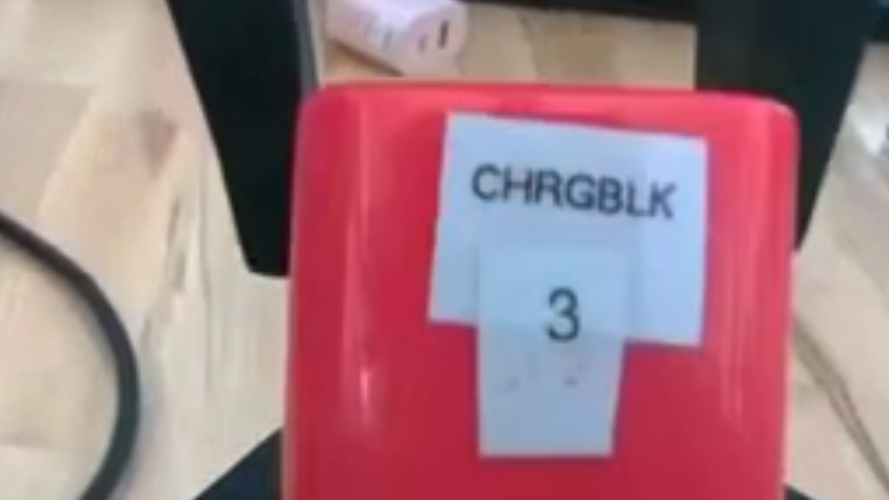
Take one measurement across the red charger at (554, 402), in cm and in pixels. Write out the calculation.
Real size ≈ 3.0 cm
Opposite edges: (288, 393), (785, 411)
Size in pixels = sqrt((785 - 288)^2 + (411 - 393)^2) = 497 px
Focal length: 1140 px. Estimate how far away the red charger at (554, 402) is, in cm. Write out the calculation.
Distance = focal length * real size / size in pixels = 1140 * 3.0 / 497 = 6.9 cm
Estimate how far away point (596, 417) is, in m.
0.065
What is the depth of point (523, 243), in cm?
6.5
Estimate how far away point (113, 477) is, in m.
0.265
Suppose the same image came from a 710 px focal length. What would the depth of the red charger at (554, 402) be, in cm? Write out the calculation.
Distance = focal length * real size / size in pixels = 710 * 3.0 / 497 = 4.3 cm
